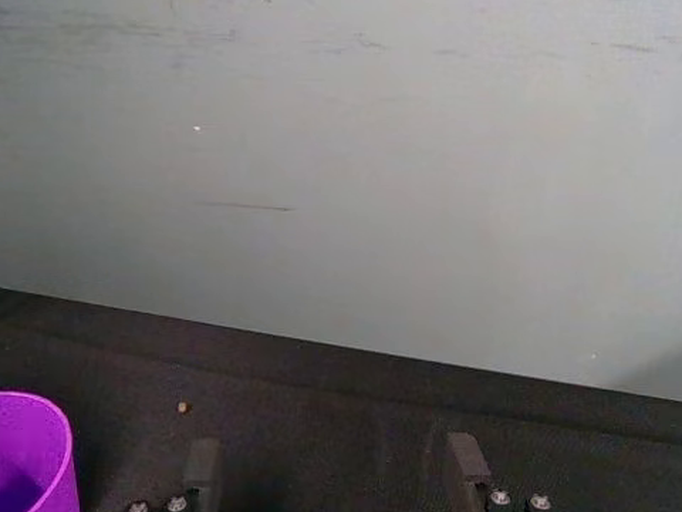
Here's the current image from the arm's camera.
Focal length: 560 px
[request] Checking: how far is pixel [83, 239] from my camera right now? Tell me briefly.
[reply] 28.9 in.
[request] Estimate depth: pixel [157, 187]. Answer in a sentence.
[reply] That's 26.4 in.
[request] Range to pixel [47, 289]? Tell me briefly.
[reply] 31.3 in or so.
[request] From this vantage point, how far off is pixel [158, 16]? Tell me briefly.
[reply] Estimated at 22.5 in.
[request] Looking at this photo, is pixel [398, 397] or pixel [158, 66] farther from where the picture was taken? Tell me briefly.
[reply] Pixel [158, 66].
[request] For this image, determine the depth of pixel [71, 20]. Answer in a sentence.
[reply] That's 23.3 in.
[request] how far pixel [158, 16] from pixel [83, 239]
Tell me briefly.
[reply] Straight line: 12.8 in.
